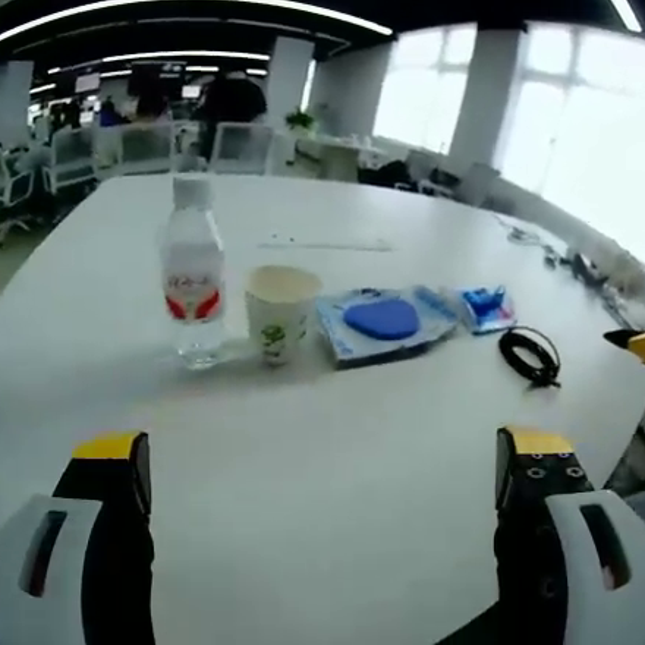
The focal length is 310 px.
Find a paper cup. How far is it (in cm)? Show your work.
Location: (280, 292)
Edges: (262, 358), (289, 267)
Apparent size = sqrt((289 - 262)^2 + (358 - 267)^2) = 95 px
Actual size ≈ 9.3 cm
Distance from the camera = focal length * actual size / apparent size = 310 * 9.3 / 95 = 30.3 cm
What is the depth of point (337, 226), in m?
0.684
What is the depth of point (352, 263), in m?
0.536
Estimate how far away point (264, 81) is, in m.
4.498
